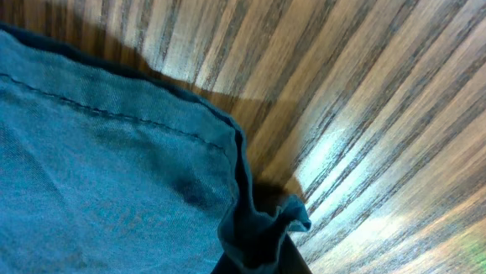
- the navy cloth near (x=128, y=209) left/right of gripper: Left
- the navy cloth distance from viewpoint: 0.091 m
